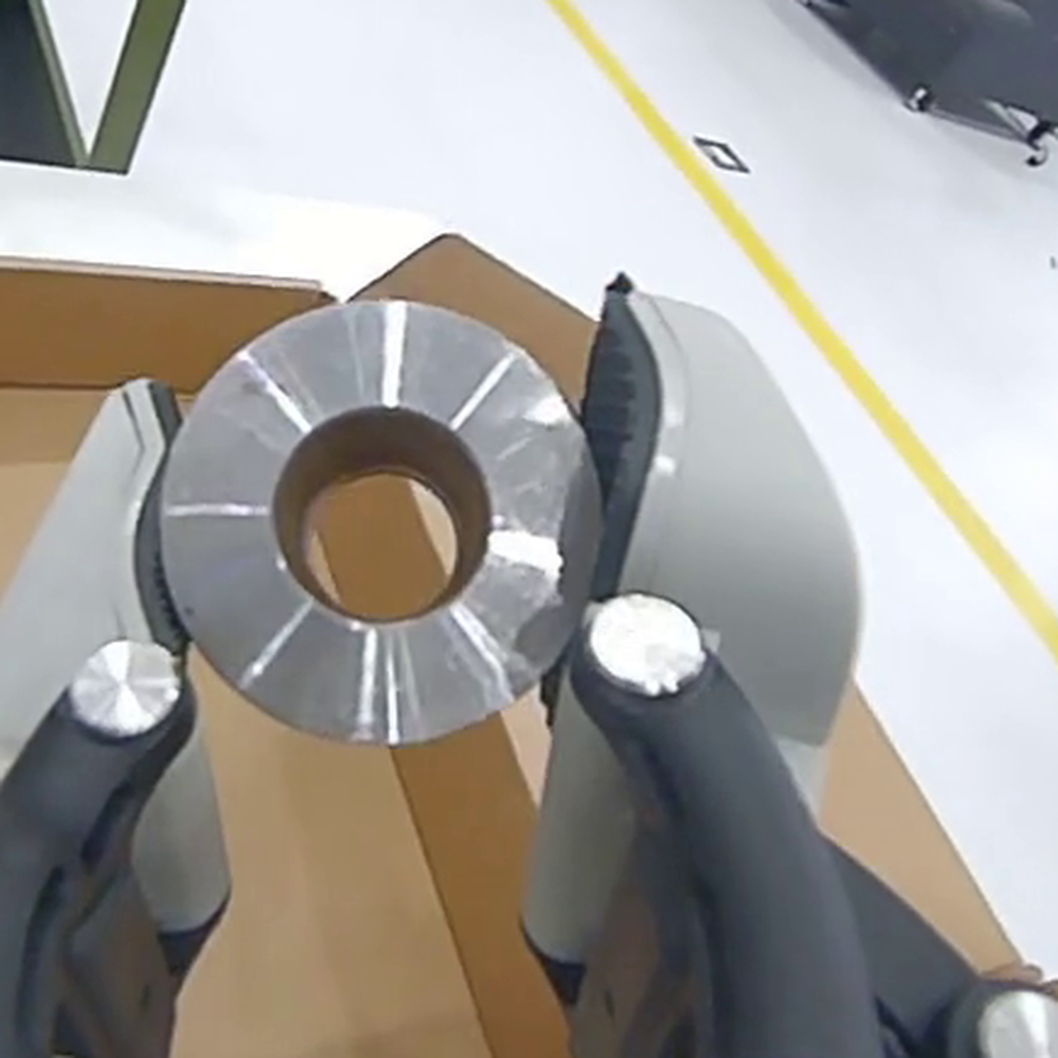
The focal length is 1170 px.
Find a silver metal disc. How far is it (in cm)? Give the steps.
Position in the image: (331, 397)
Edges: (378, 302), (378, 743)
Apparent size = 743 - 302 = 441 px
Real size: about 4.3 cm
Depth = focal length * real size / apparent size = 1170 * 4.3 / 441 = 11.4 cm
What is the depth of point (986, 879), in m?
1.364
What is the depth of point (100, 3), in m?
1.929
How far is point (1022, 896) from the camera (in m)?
1.366
